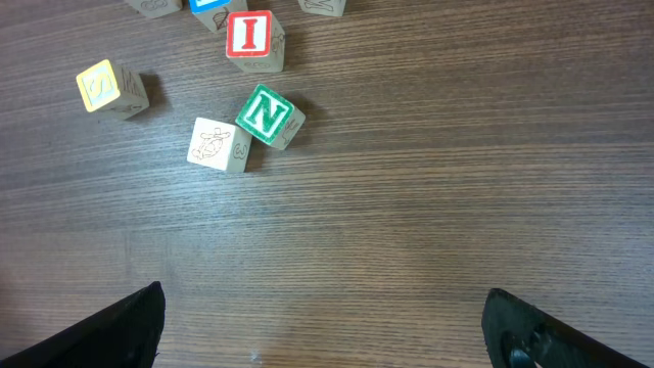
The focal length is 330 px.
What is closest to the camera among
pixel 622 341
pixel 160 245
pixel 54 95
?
pixel 622 341

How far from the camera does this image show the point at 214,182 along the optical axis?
248 millimetres

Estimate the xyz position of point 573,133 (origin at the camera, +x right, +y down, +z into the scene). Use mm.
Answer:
(157, -31, 206)

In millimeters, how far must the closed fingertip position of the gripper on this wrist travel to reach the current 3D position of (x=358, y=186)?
140

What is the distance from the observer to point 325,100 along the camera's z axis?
234 mm

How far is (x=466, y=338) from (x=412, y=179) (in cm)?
11.0

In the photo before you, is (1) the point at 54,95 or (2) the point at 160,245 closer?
(2) the point at 160,245

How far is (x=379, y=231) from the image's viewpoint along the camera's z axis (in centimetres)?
22.6

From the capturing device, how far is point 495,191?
0.700 feet

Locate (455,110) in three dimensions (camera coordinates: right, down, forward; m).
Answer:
(0.087, -0.048, 0.218)

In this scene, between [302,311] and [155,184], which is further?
[155,184]

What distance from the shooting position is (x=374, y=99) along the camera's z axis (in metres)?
0.23

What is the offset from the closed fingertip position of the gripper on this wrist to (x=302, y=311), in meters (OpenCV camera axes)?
(-0.015, 0.056, 0.139)

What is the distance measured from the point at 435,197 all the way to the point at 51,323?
32.2 centimetres

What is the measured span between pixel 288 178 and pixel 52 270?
217mm

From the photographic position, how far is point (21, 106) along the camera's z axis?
282 mm

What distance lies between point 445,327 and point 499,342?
14.6 cm

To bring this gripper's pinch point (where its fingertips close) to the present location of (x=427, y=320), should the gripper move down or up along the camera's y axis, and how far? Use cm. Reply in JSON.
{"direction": "down", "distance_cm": 5.7}

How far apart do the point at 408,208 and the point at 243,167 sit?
119 millimetres

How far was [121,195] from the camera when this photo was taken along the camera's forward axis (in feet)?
0.86

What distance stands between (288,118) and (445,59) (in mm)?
112

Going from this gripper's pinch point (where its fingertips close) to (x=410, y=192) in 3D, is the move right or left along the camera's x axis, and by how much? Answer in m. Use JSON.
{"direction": "right", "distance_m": 0.058}

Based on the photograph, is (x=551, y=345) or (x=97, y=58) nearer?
(x=551, y=345)

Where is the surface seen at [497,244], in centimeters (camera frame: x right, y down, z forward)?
(11.2, 4.0, 21.3)

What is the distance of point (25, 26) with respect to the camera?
28.2cm

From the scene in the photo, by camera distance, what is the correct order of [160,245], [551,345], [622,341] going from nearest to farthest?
[551,345]
[622,341]
[160,245]

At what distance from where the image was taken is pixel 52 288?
273 mm
